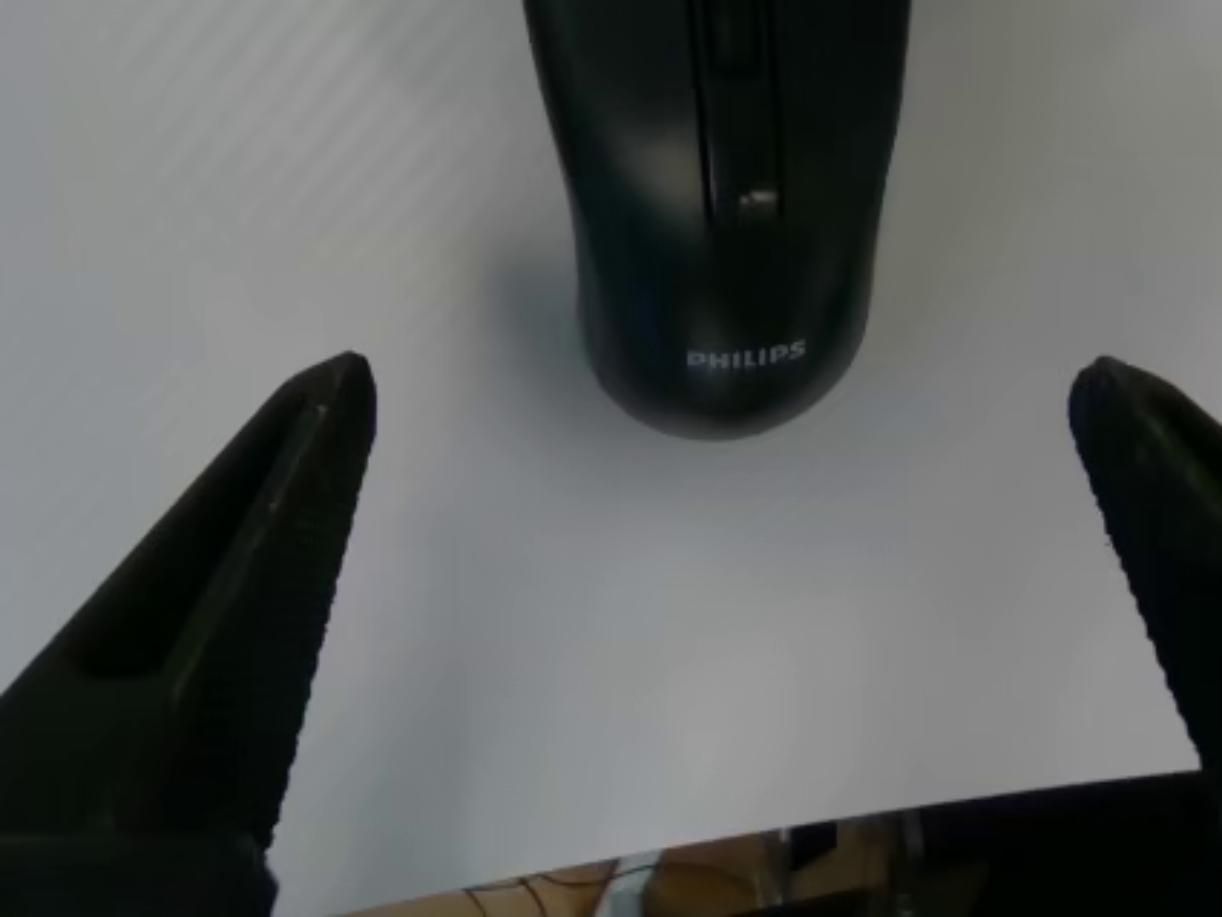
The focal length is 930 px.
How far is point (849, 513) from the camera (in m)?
0.22
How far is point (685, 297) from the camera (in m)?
0.15
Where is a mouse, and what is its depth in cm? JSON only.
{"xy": [714, 10], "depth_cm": 13.1}
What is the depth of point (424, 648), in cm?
23.5
